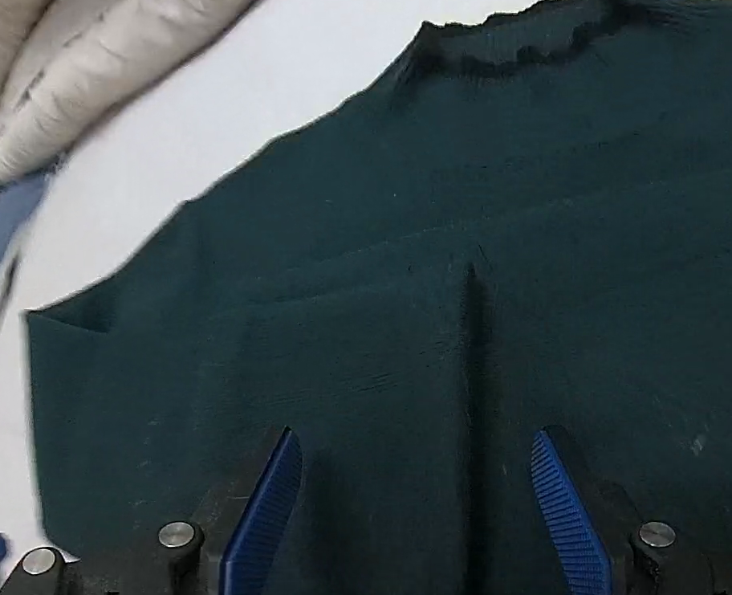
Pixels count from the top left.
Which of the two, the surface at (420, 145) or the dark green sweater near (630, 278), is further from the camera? The surface at (420, 145).
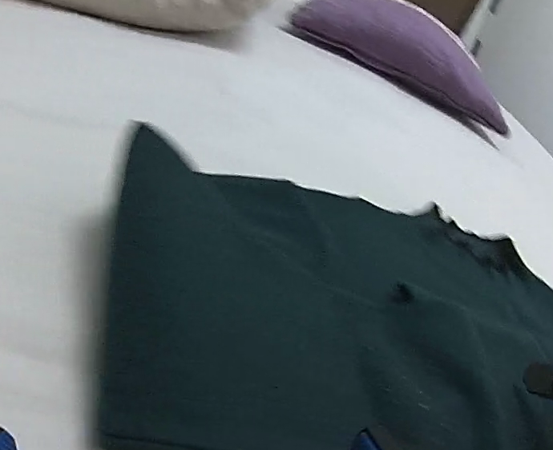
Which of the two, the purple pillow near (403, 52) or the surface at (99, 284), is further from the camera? The purple pillow near (403, 52).
